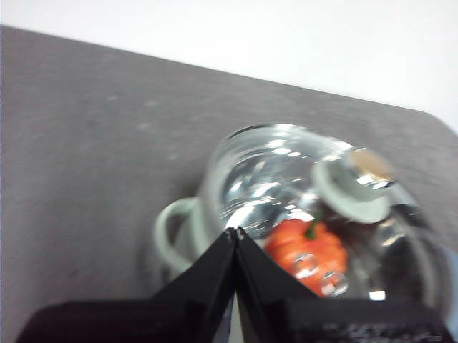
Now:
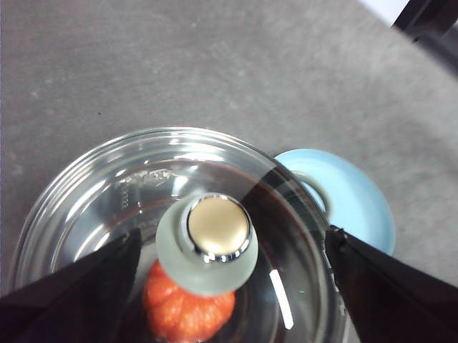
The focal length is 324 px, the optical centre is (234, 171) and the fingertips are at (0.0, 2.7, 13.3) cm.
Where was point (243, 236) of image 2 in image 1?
[391, 175]
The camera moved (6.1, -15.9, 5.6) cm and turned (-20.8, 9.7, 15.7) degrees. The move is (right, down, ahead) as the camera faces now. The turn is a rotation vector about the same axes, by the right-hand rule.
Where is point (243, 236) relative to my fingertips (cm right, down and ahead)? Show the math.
Same point in image 1: (391, 175)
Lens distortion: small
Without the rotation = (391, 175) rotated by (20.8, -9.7, -15.7) degrees = (317, 20)
Parallax in y = 20 − 236 = -216 px
Pixels from centre = 20 − 171 = -151 px
Depth = (focal length × move down − pixels from centre × move ahead) / parallax = (324 × (-15.9) − (-151) × 5.6) / (-216) = (-5151.6 − (-845.6)) / (-216) = -4306 / (-216) = 19.9 cm
Right of the camera = (x − centre x) × depth / focal length = (243 − 234) × 19.9 / 324 = 0.6 cm
Down from the camera = (y − centre y) × depth / focal length = (236 − 171) × 19.9 / 324 = 4.0 cm
From the fingertips = (right, down, depth) − fingertips = (0.6, 4.0, 19.9) − (0.0, 2.7, 13.3) = (0.6, 1.3, 6.6) cm
Between the fingers? no
